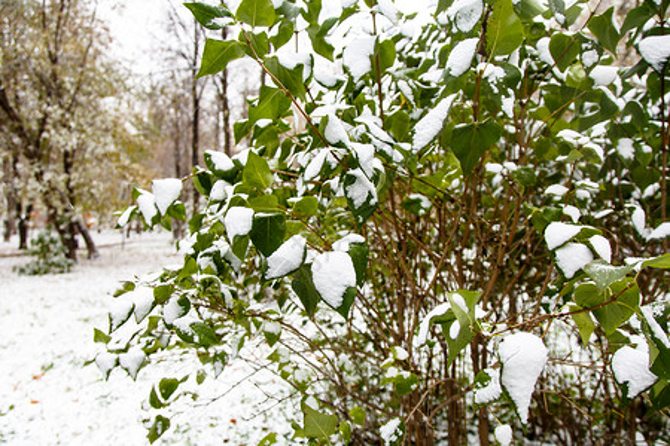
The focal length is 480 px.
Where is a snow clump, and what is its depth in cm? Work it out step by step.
Pixel: (521, 367)
Edges: (521, 419), (523, 333)
Apparent size = sqrt((523 - 521)**2 + (419 - 333)**2) = 86 px
Real size ~ 7.2 cm
Depth = focal length * real size / apparent size = 480 * 7.2 / 86 = 40.2 cm
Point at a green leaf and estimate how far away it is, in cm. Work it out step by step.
Pixel: (614, 308)
Edges: (575, 302), (639, 304)
Apparent size = sqrt((639 - 575)**2 + (304 - 302)**2) = 64 px
Real size ~ 6.5 cm
Depth = focal length * real size / apparent size = 480 * 6.5 / 64 = 48.8 cm
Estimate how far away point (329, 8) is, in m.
0.68
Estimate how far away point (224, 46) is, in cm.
52.6
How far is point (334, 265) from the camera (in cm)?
47.0
